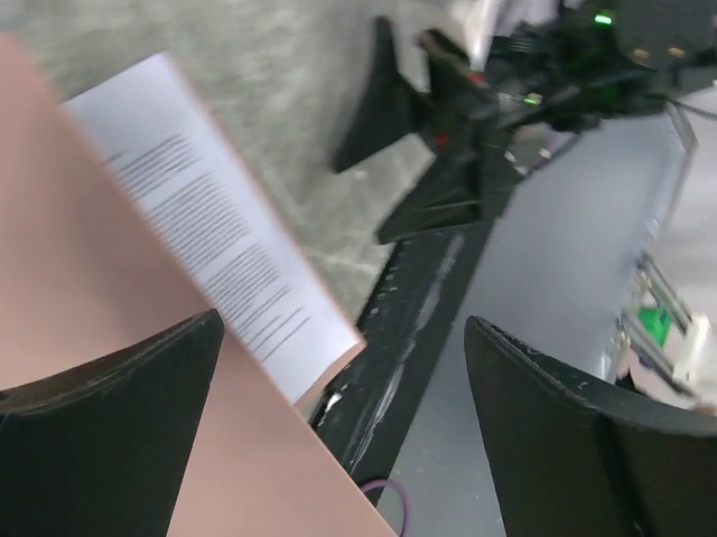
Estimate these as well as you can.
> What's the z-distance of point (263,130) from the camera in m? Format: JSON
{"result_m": 0.365}
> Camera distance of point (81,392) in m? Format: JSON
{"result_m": 0.079}
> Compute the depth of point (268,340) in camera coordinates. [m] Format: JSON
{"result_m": 0.390}
